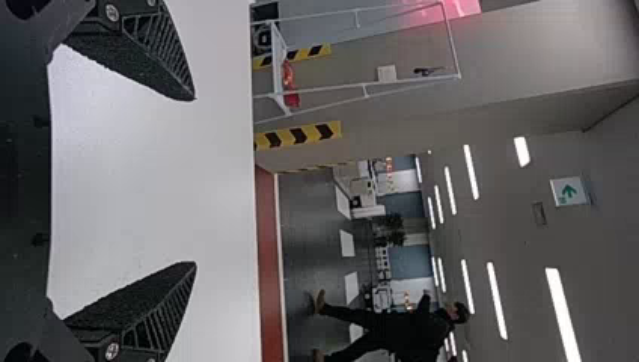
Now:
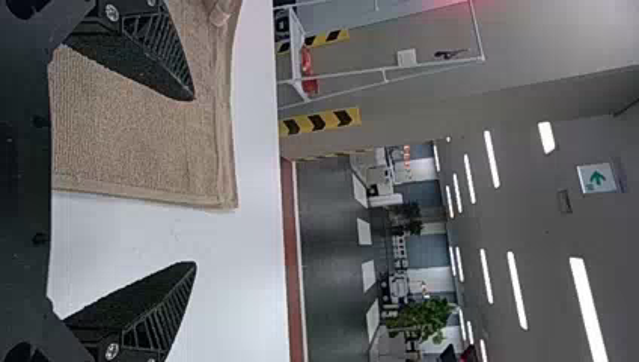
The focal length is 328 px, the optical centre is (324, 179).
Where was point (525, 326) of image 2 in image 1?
[505, 336]
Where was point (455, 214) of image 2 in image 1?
[437, 226]
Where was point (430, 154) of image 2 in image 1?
[412, 166]
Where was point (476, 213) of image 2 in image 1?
[457, 225]
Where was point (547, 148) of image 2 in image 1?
[523, 162]
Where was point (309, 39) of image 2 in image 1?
[291, 54]
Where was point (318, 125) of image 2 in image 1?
[300, 139]
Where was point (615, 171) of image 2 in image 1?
[584, 184]
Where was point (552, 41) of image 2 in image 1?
[524, 61]
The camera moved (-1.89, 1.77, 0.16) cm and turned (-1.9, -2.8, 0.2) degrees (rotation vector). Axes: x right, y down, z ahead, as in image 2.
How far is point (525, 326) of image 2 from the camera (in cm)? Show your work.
Same point in image 1: (505, 336)
Lens distortion: small
Corrected for the turn = (505, 336) rotated by (1.9, 2.8, -0.2) degrees = (524, 326)
Disparity in x = 524 − 525 = -1 px, too small to triangulate
Depth by eye ≈ 528.6 cm
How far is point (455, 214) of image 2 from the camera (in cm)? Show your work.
Same point in image 1: (437, 226)
Lens distortion: small
Corrected for the turn = (437, 226) rotated by (1.9, 2.8, -0.2) degrees = (455, 215)
Disparity in y = 215 − 214 = 1 px, too small to triangulate
Depth by eye ≈ 1050.0 cm
